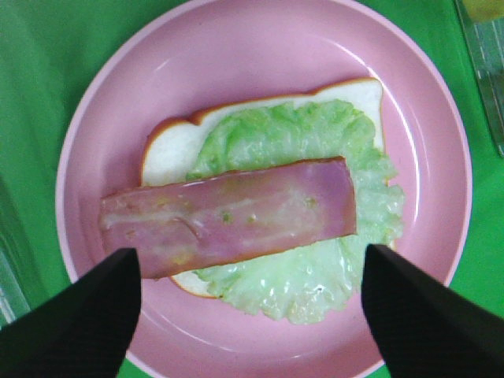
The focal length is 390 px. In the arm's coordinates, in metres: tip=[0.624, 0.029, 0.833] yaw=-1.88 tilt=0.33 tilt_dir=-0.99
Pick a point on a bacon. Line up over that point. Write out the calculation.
Bacon: at (235, 216)
Spot straight below the gripper: (219, 223)
Error right in the image: about 0.007 m
Error up in the image: about 0.003 m
Image right, in the arm's axes = (cos(yaw), sin(yaw)) = (cos(-1.88), sin(-1.88)) = (-0.304, -0.953)
Image up, in the arm's axes = (-sin(yaw), cos(yaw)) = (0.953, -0.304)
Move = error right * image right + error up * image up = 0.007 * (-0.304, -0.953) + 0.003 * (0.953, -0.304) = (0.001, -0.008) m
New position = tip + move = (0.624, 0.029) + (0.001, -0.008) = (0.625, 0.021) m
Length of the move = sqrt(0.001^2 + (-0.008)^2) = 0.008 m
Lined up to begin with (within 0.02 m)? 0.008 < 0.02, so yes
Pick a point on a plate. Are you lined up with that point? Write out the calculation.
Plate: at (210, 53)
Spot straight below the gripper: (219, 223)
Error right in the image: about -0.002 m
Error up in the image: about 0.082 m
Image right, in the arm's axes = (cos(yaw), sin(yaw)) = (cos(-1.88), sin(-1.88)) = (-0.304, -0.953)
Image up, in the arm's axes = (-sin(yaw), cos(yaw)) = (0.953, -0.304)
Move = error right * image right + error up * image up = -0.002 * (-0.304, -0.953) + 0.082 * (0.953, -0.304) = (0.079, -0.023) m
New position = tip + move = (0.624, 0.029) + (0.079, -0.023) = (0.703, 0.006) m
Length of the move = sqrt(0.079^2 + (-0.023)^2) = 0.082 m
Lined up (within 0.02 m)? 0.082 >= 0.02, so no
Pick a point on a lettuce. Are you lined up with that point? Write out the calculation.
Lettuce: at (296, 283)
Spot straight below the gripper: (219, 223)
Error right in the image: about 0.042 m
Error up in the image: about -0.036 m
Image right, in the arm's axes = (cos(yaw), sin(yaw)) = (cos(-1.88), sin(-1.88)) = (-0.304, -0.953)
Image up, in the arm's axes = (-sin(yaw), cos(yaw)) = (0.953, -0.304)
Move = error right * image right + error up * image up = 0.042 * (-0.304, -0.953) + (-0.036) * (0.953, -0.304) = (-0.047, -0.029) m
New position = tip + move = (0.624, 0.029) + (-0.047, -0.029) = (0.577, 0.000) m
Length of the move = sqrt((-0.047)^2 + (-0.029)^2) = 0.055 m
Lined up (within 0.02 m)? 0.055 >= 0.02, so no
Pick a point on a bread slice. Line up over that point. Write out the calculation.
Bread slice: at (176, 142)
Spot straight below the gripper: (219, 223)
Error right in the image: about -0.019 m
Error up in the image: about 0.038 m
Image right, in the arm's axes = (cos(yaw), sin(yaw)) = (cos(-1.88), sin(-1.88)) = (-0.304, -0.953)
Image up, in the arm's axes = (-sin(yaw), cos(yaw)) = (0.953, -0.304)
Move = error right * image right + error up * image up = -0.019 * (-0.304, -0.953) + 0.038 * (0.953, -0.304) = (0.042, 0.007) m
New position = tip + move = (0.624, 0.029) + (0.042, 0.007) = (0.666, 0.036) m
Length of the move = sqrt(0.042^2 + 0.007^2) = 0.043 m
Lined up to begin with (within 0.02 m)? 0.043 >= 0.02, so no
